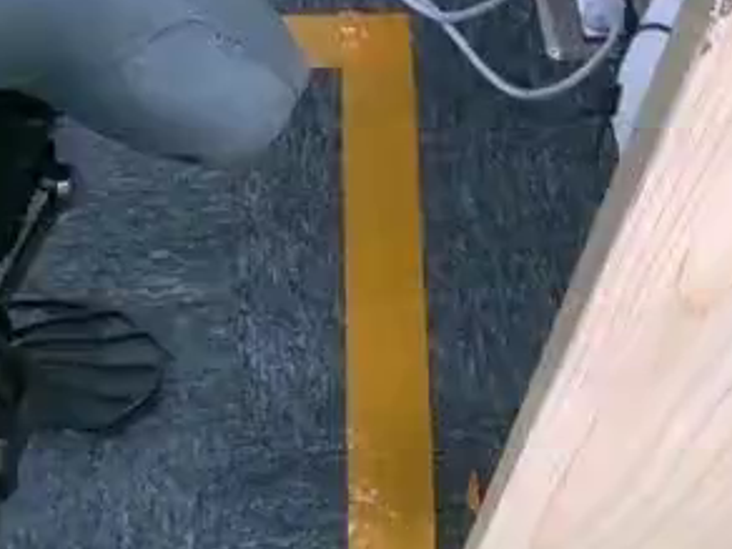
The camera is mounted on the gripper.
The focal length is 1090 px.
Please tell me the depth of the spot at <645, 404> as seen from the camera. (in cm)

35.2

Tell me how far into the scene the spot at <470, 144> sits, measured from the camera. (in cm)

95.7

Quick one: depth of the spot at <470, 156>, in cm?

95.0

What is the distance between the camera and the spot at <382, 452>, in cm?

79.9

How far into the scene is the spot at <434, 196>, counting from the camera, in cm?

92.5

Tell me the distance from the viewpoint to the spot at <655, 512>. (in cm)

44.6

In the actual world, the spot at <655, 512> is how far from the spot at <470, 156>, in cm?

54.2

